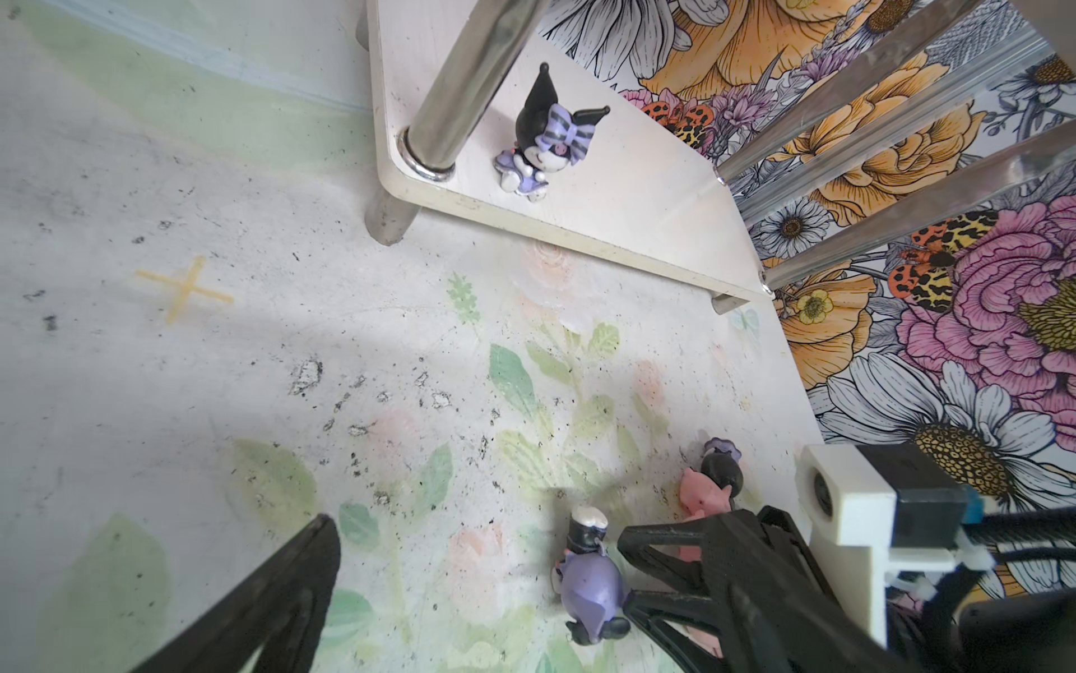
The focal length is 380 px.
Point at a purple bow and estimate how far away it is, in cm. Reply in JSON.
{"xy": [562, 132], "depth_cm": 18.7}
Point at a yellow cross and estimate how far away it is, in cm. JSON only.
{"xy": [185, 286], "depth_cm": 16.4}
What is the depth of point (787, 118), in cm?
46.8
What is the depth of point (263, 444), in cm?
16.1
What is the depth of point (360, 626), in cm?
15.9
